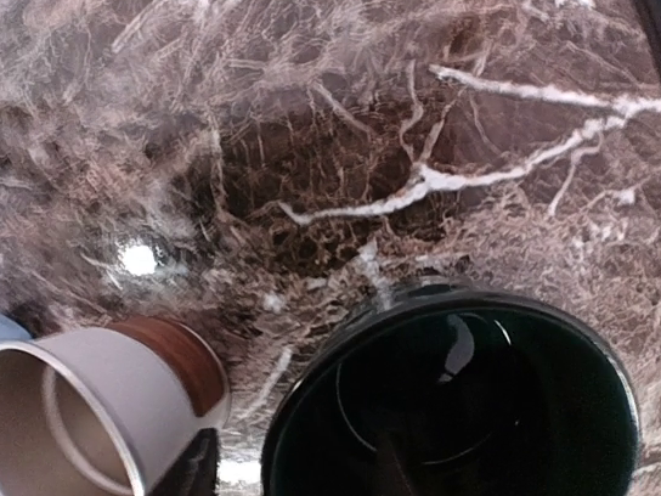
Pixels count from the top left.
<question>What depth would a depth sensor at the camera report for the spot at <380, 364> (millimeters)? Number only.</question>
<answer>156</answer>
<question>Distance from camera to the spot at <164, 427>: does it exceed 200mm?</question>
<answer>no</answer>
<question>Checking: how far is the spot at <566, 257> from the spot at <197, 366> (millimeters)? Number only.</question>
<answer>152</answer>
